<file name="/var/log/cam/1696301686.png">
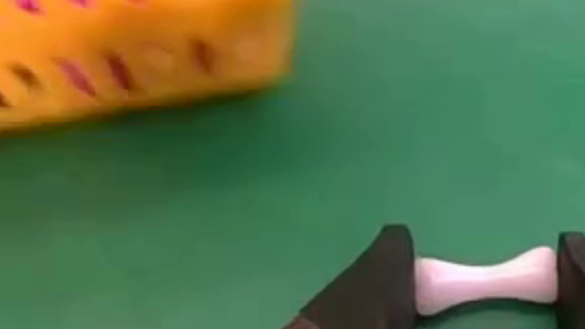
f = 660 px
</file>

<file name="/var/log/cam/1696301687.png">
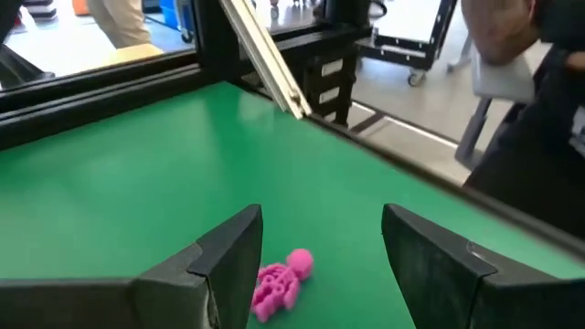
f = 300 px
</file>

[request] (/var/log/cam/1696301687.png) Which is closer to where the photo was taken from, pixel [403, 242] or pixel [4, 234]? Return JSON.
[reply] {"answer": "pixel [403, 242]"}
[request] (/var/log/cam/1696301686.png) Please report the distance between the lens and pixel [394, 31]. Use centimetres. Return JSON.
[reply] {"answer_cm": 14.5}
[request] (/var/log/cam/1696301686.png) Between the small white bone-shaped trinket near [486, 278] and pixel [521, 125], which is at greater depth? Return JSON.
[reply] {"answer": "pixel [521, 125]"}
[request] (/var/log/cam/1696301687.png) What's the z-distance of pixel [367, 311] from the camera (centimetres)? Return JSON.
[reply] {"answer_cm": 13.4}
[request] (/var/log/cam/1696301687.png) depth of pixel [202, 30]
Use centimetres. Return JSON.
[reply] {"answer_cm": 31.0}
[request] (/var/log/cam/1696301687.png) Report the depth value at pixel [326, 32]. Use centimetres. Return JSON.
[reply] {"answer_cm": 41.9}
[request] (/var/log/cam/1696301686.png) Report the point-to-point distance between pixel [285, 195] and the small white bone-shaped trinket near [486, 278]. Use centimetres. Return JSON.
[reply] {"answer_cm": 4.1}
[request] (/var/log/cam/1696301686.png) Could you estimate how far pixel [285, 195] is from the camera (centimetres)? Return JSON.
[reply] {"answer_cm": 12.5}
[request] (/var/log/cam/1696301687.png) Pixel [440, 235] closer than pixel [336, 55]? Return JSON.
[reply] {"answer": true}
